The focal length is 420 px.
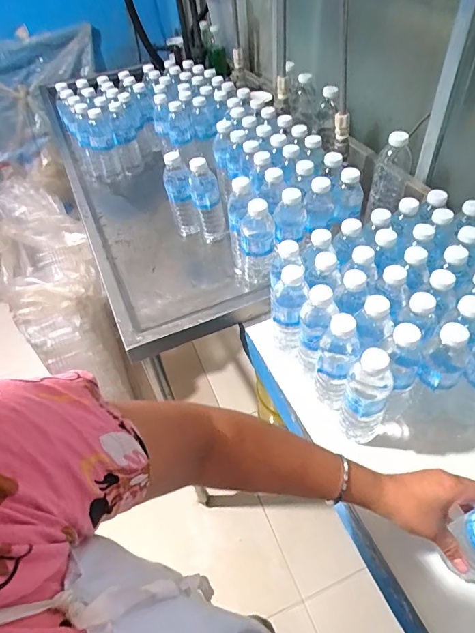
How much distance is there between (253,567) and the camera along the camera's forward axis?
1241mm

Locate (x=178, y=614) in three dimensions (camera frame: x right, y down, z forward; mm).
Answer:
(-35, 175, 244)

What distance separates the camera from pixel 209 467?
0.387m

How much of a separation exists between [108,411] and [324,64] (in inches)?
45.19

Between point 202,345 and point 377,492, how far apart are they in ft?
4.460

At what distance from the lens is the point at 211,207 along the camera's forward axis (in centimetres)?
82.4

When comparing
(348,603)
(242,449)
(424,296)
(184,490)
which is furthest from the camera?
(184,490)

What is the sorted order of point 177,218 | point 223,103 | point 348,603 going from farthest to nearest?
point 348,603 > point 223,103 > point 177,218

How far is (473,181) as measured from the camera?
728mm

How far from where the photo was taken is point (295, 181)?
75.2 cm

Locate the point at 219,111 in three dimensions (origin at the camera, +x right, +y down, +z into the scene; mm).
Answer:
(-46, -517, 1047)

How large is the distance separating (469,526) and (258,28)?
143.7cm

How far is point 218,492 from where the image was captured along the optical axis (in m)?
1.362

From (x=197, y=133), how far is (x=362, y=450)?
2.757ft

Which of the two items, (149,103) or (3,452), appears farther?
(149,103)

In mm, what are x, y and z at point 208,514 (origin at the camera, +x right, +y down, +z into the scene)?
(-93, 634, 1328)

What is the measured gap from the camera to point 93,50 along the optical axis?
1841 mm

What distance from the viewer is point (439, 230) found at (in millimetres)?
692

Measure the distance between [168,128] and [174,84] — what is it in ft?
0.827

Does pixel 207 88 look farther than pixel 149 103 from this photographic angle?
No

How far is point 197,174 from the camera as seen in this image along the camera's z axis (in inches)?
31.91

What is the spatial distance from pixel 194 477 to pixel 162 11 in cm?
186.5

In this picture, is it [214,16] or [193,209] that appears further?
[214,16]
